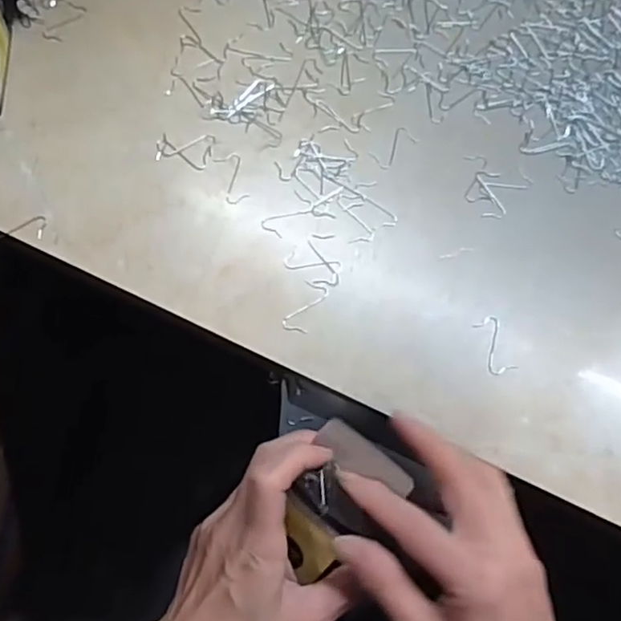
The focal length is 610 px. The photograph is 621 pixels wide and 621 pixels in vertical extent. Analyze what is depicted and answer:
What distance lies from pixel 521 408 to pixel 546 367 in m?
0.032

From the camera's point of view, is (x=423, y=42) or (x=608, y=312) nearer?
(x=608, y=312)

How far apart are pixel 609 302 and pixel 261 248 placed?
0.223m

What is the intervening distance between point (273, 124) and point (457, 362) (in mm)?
198

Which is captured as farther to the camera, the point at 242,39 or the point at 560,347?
the point at 242,39

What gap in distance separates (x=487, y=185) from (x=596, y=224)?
7.6 cm

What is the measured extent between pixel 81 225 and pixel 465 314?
0.248 meters

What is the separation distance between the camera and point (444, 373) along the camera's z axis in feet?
1.222

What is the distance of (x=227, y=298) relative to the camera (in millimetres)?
370

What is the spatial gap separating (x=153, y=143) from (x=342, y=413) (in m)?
0.216

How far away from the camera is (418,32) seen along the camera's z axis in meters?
0.452

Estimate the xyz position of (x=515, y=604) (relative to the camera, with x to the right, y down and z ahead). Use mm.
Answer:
(89, 129, 273)

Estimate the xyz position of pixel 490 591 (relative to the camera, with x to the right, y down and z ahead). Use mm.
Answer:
(76, 121, 268)

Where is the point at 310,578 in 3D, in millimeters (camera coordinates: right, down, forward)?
(-1, 144, 326)

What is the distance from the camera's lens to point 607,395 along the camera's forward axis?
0.381 meters

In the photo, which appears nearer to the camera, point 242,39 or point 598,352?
point 598,352

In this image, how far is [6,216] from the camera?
1.229ft

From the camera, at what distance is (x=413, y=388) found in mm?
368

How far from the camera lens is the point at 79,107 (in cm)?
41.0

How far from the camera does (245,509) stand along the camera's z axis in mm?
300

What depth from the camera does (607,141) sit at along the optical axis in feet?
1.428
